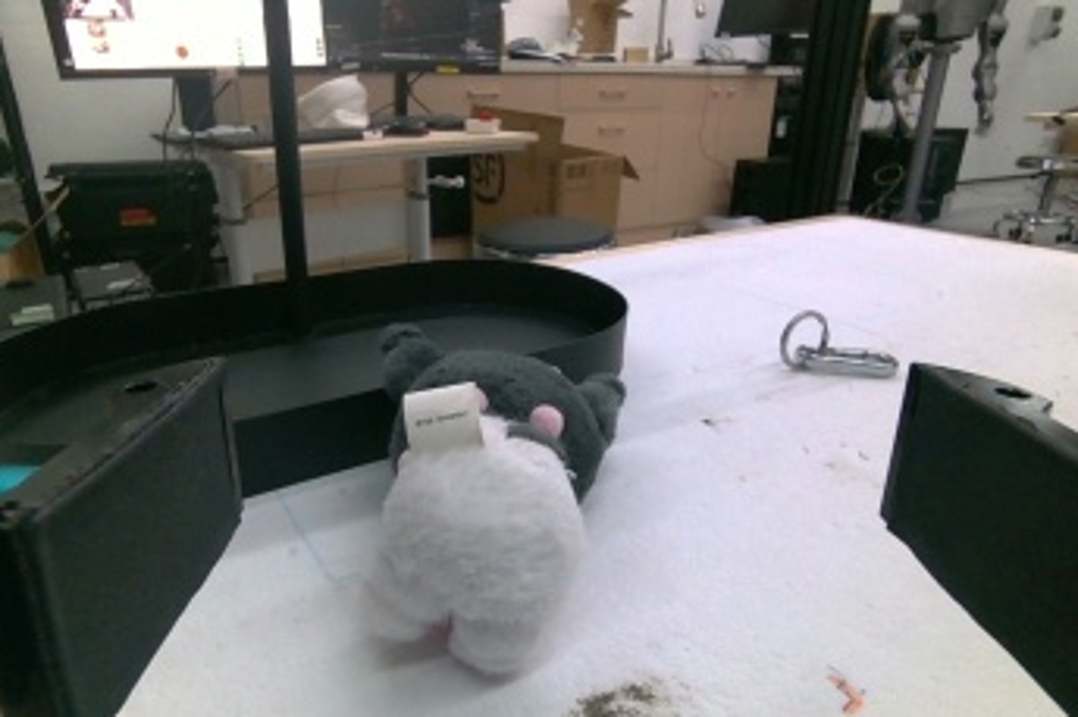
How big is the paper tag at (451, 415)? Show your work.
True span ≈ 1.7 cm
Edge pixels: (405, 419), (477, 414)
Apparent span = sqrt((477 - 405)^2 + (419 - 414)^2) = 72 px
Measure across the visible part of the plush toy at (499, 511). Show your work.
True span ≈ 4.6 cm
Edge pixels: (394, 485), (585, 533)
Apparent span = sqrt((585 - 394)^2 + (533 - 485)^2) = 197 px
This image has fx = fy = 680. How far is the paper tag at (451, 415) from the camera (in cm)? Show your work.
Depth = focal length * true span / apparent span = 680 * 1.7 / 72 = 16.1 cm
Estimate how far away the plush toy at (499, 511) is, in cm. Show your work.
Depth = focal length * true span / apparent span = 680 * 4.6 / 197 = 15.9 cm
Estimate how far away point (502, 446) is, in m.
0.160
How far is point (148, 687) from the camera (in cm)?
16.1
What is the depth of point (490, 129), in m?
1.807
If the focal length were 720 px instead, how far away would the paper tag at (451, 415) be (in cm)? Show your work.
Depth = focal length * true span / apparent span = 720 * 1.7 / 72 = 17.0 cm
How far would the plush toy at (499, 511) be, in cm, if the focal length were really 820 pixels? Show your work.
Depth = focal length * true span / apparent span = 820 * 4.6 / 197 = 19.1 cm
